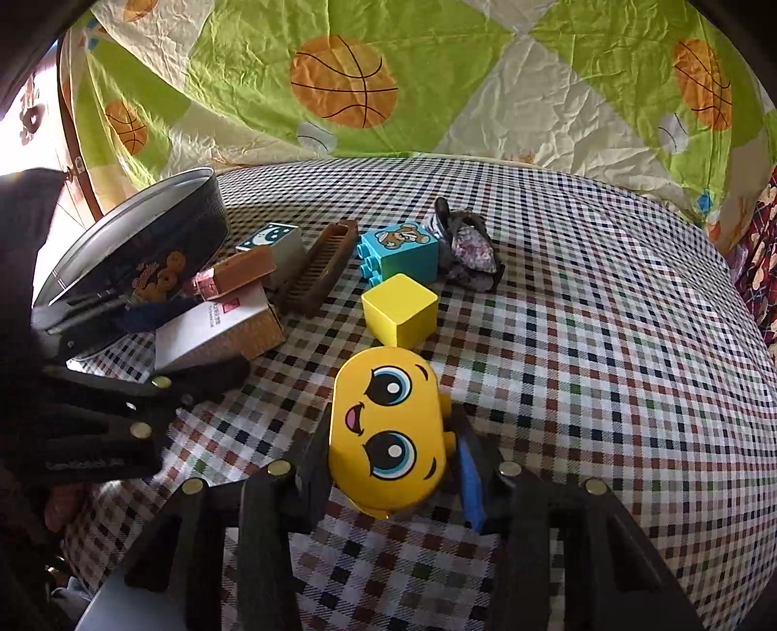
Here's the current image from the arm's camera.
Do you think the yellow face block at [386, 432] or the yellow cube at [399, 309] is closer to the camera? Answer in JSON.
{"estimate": "yellow face block"}

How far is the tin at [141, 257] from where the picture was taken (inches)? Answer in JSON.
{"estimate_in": 6.3}

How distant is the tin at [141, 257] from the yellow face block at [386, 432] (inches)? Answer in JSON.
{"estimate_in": 8.6}

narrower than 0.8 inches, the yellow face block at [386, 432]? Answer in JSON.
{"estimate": false}

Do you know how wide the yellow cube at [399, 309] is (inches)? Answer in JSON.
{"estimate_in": 1.5}

